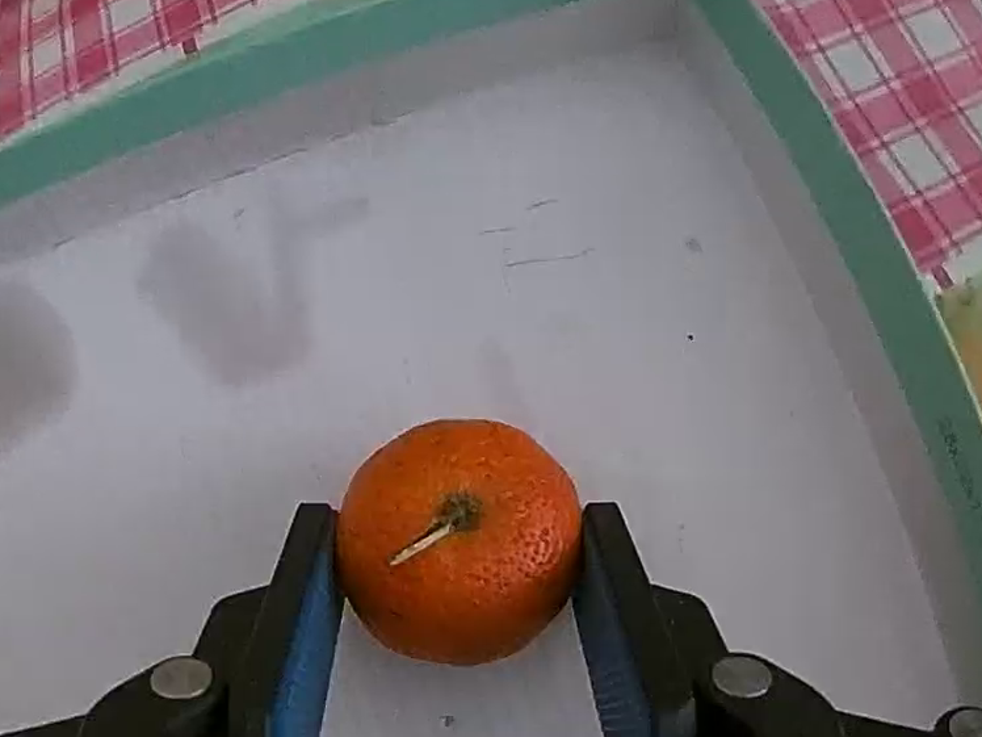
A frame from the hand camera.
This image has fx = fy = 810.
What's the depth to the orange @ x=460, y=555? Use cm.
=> 10.0 centimetres.
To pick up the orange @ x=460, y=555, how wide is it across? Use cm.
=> 3.3 centimetres.
